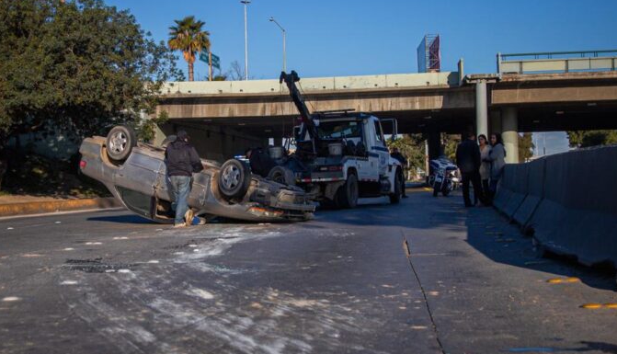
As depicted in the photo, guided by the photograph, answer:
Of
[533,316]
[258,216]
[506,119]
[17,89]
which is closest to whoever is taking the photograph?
[533,316]

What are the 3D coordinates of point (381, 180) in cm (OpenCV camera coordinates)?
(216, 11, 2048)

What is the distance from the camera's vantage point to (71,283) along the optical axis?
6315 mm

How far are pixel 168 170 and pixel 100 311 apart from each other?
668 centimetres

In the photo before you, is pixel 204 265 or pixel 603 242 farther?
pixel 204 265

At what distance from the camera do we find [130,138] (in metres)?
12.3

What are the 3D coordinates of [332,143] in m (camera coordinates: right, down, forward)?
(0.62, -0.86, 17.95)

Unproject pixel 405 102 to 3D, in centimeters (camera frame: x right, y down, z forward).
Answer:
(567, -434, 4004)

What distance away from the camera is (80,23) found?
25.2m

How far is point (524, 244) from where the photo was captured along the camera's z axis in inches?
372

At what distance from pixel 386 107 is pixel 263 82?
24.0 ft

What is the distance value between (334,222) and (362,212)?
3167 mm

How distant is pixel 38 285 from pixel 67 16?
68.5 ft

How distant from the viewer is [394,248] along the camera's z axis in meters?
9.23

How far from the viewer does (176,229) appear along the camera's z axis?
11.7 meters

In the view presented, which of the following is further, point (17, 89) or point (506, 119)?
point (506, 119)

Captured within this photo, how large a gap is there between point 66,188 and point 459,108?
22.5 meters

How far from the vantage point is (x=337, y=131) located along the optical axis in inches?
767

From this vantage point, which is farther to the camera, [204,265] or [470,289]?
[204,265]

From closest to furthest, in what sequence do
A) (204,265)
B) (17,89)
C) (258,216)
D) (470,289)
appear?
1. (470,289)
2. (204,265)
3. (258,216)
4. (17,89)

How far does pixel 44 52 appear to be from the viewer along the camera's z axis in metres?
23.7

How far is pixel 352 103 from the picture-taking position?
133ft

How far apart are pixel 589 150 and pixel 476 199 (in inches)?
438
